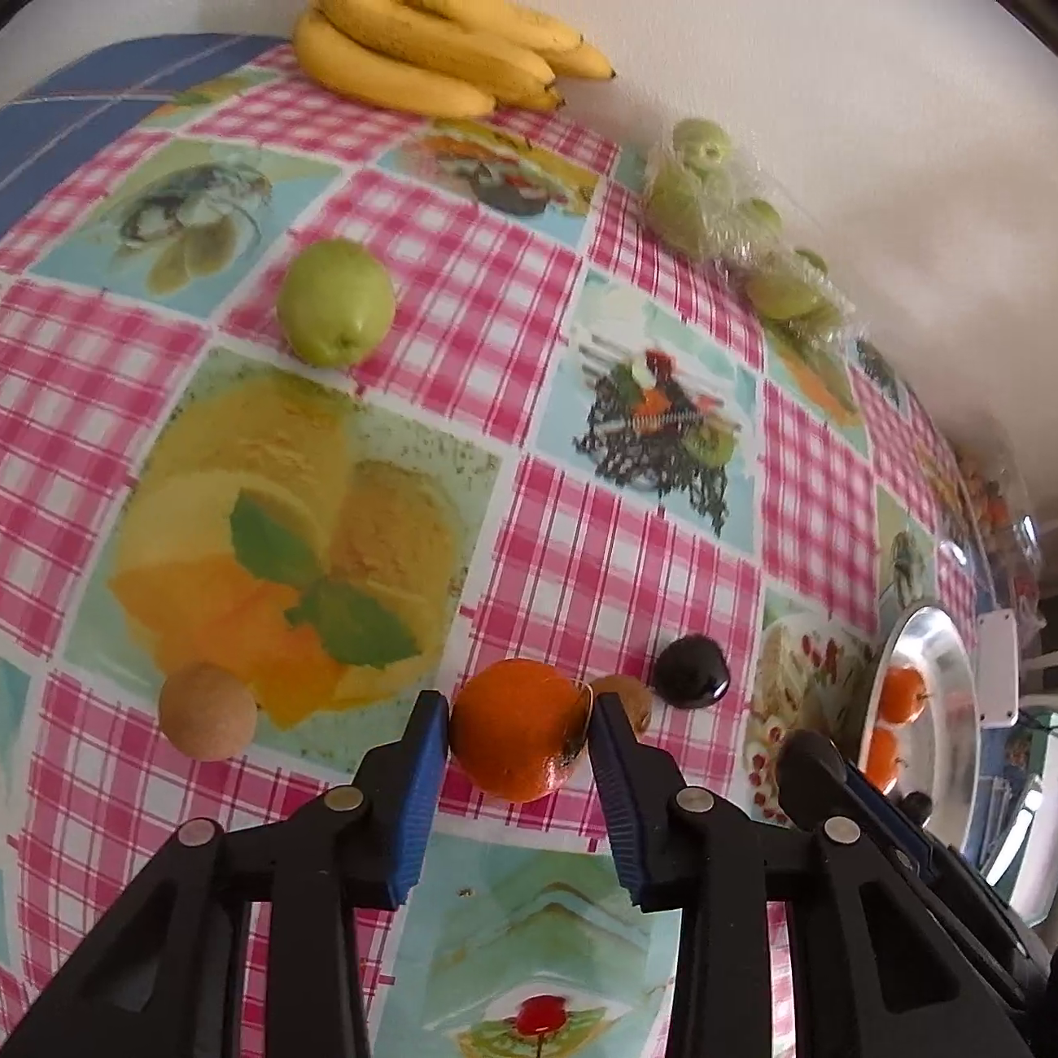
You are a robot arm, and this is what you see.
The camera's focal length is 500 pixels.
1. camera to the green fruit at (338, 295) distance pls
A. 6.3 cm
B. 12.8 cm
B.
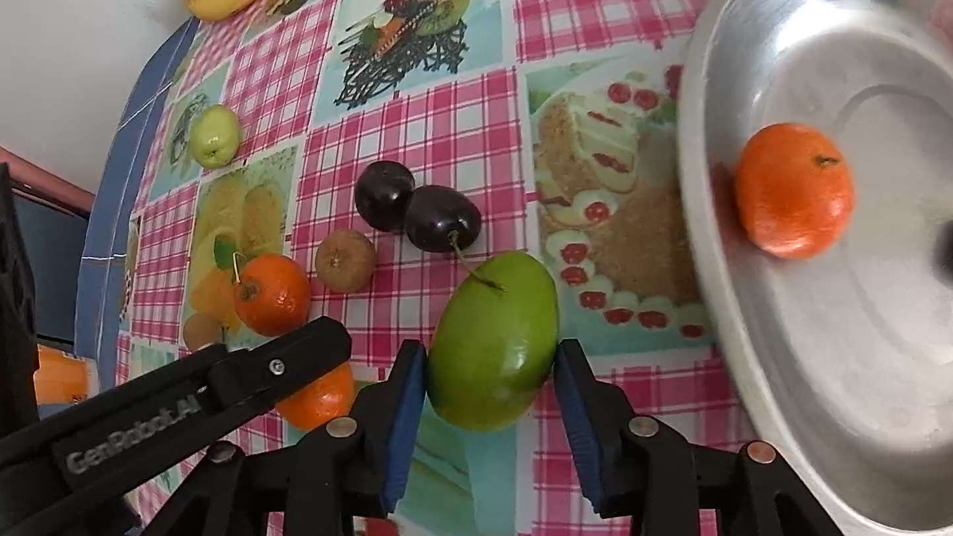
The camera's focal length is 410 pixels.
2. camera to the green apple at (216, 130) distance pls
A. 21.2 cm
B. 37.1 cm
A.
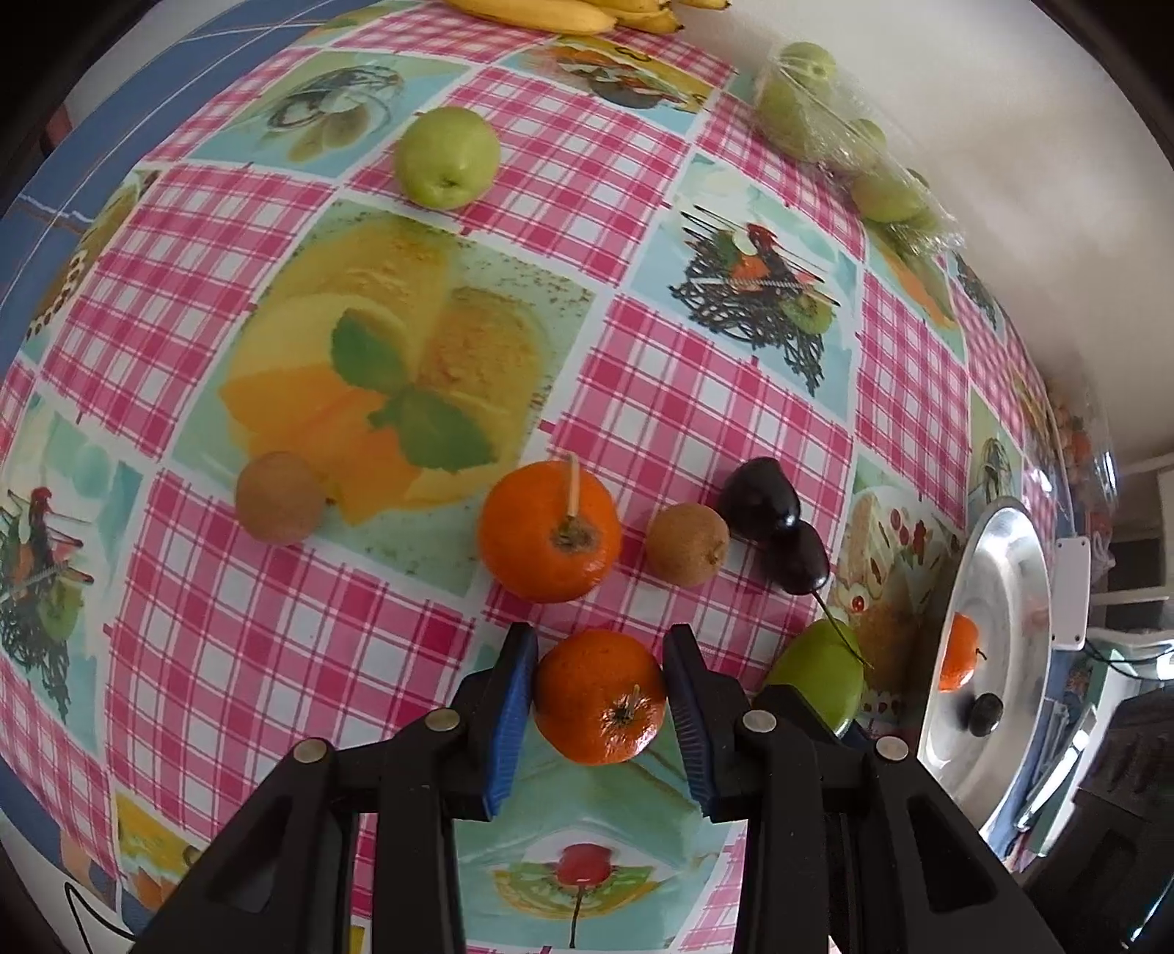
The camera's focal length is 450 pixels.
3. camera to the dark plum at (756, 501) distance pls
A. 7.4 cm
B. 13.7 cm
B.
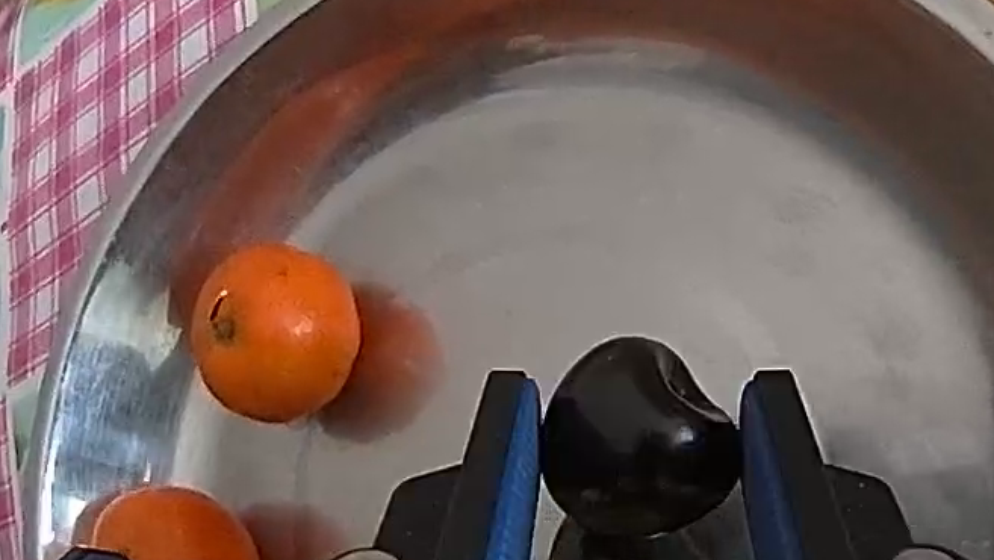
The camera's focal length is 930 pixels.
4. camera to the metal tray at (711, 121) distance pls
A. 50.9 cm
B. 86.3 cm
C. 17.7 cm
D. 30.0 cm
C.
